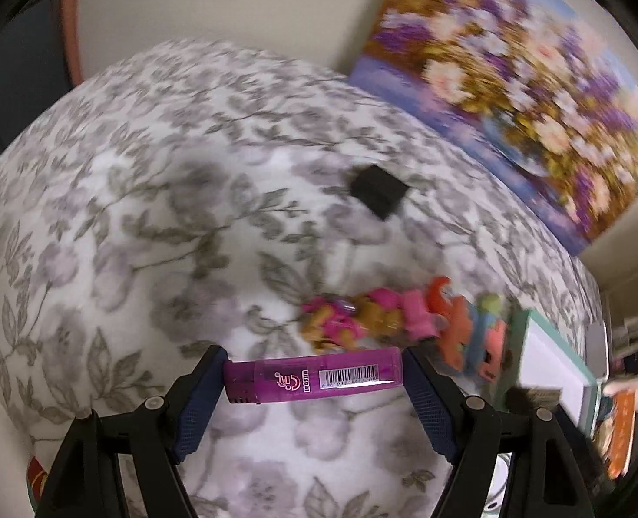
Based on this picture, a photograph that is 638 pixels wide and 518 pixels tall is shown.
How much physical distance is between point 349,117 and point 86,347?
41.1cm

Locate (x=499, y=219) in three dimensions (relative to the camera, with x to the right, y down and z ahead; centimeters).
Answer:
(27.1, -6.5, 33.5)

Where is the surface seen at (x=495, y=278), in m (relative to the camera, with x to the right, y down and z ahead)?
(0.215, 0.020, 0.274)

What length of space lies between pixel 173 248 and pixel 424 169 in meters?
0.32

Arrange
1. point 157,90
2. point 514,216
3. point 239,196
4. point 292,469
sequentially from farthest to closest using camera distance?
point 514,216, point 157,90, point 239,196, point 292,469

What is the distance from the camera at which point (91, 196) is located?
0.20 metres

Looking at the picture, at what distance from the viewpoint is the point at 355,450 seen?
16.5 cm

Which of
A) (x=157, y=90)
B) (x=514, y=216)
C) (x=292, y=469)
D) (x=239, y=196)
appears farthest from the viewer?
(x=514, y=216)

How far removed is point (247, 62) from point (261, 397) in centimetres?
51.9

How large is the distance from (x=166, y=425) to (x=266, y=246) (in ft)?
0.58

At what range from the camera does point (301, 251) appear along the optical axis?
0.755 feet

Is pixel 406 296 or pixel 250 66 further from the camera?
pixel 250 66

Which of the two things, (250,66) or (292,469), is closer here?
(292,469)

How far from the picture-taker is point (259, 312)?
0.20 m

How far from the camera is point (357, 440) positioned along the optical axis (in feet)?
0.55

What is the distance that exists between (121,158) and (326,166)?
239 millimetres

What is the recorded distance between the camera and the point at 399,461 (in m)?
0.17

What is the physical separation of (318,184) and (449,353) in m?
0.20

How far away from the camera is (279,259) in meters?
0.22

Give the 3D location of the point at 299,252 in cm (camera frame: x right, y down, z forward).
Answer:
(-1.6, -0.5, 23.0)

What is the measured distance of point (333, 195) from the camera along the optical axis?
26.9 centimetres

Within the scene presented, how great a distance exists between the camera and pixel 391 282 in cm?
23.9
